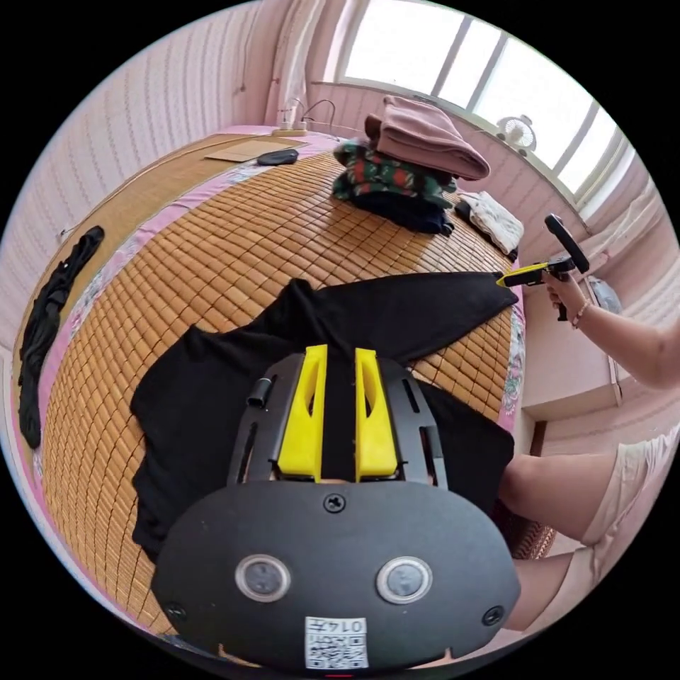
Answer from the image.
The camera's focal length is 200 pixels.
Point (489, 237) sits 53.1cm from the camera.
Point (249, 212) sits 37.3cm from the camera.
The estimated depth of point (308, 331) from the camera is 27.2cm.
